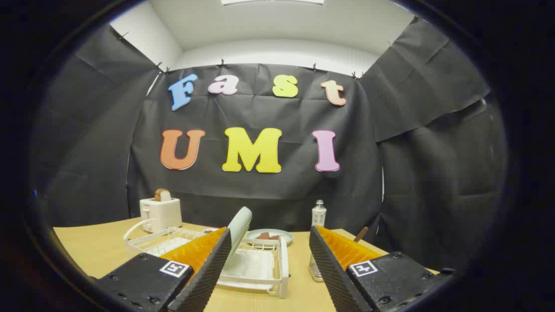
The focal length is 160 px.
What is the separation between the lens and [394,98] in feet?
2.71

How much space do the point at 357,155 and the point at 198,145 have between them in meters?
1.05

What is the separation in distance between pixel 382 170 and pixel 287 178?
2.315 feet

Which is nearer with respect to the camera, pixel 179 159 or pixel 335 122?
pixel 179 159

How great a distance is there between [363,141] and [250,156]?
0.80 m

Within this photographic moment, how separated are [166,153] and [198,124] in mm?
302

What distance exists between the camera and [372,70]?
1.01m

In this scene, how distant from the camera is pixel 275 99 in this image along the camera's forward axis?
1.08 m

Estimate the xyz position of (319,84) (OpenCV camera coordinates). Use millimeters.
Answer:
(347, -675, 1173)

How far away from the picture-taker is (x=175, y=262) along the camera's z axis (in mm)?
56

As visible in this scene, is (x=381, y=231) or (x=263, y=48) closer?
(x=381, y=231)

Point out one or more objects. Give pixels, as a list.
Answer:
- tabletop [98, 246]

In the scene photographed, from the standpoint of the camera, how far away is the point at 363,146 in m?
1.03

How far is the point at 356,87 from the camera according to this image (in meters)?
1.17

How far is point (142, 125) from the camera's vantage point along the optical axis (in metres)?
0.84

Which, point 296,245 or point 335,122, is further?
point 335,122

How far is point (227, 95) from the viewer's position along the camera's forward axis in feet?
3.38

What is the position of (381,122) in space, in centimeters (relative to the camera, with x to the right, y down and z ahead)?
(77.1, -29.9, 98.9)
